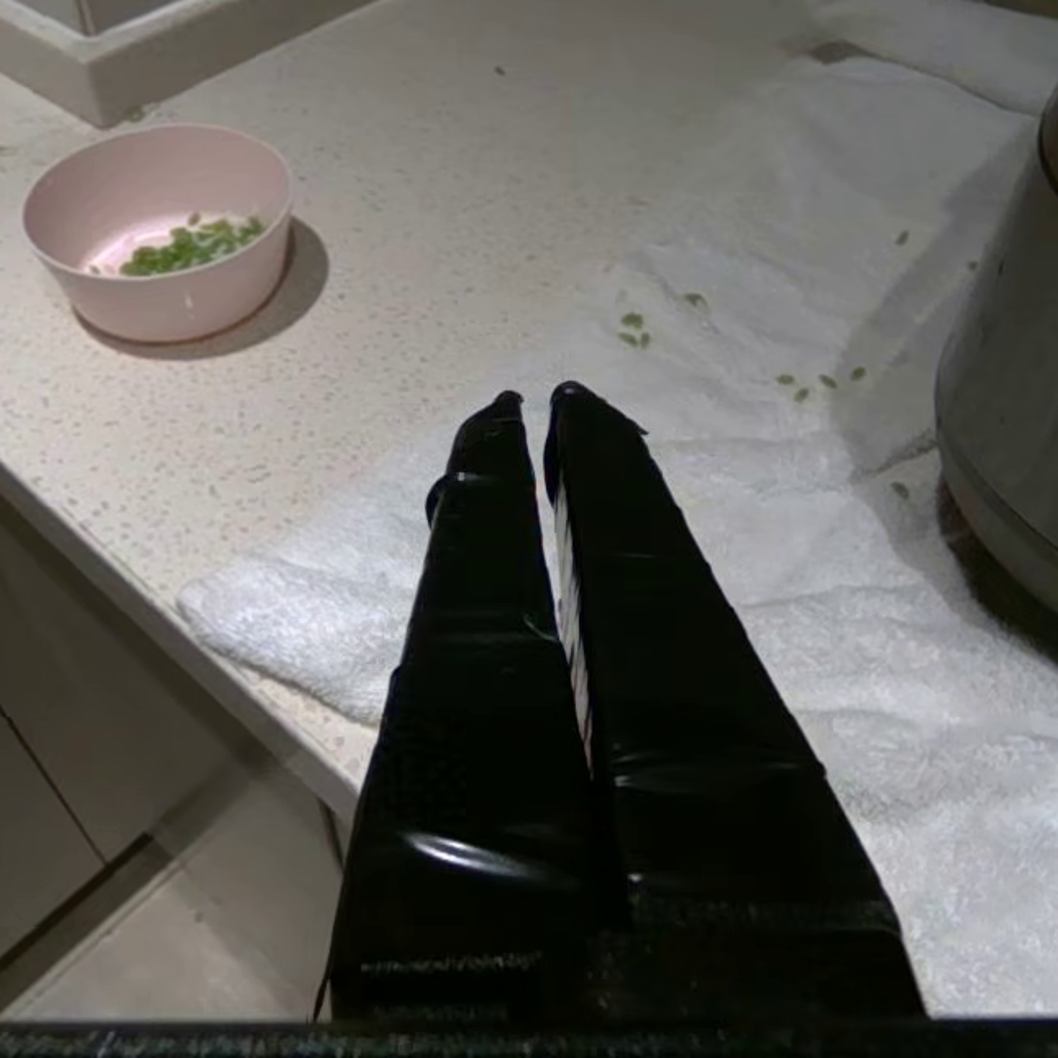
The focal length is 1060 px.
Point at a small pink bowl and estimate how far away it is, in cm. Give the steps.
Location: (177, 169)
Opposite edges: (27, 233), (289, 233)
Size in pixels = 289 - 27 = 262 px
Actual size: about 12.0 cm
Depth = focal length * actual size / size in pixels = 1060 * 12.0 / 262 = 48.5 cm
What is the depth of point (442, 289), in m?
0.492
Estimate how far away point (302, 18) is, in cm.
66.1
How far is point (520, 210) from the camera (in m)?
0.534
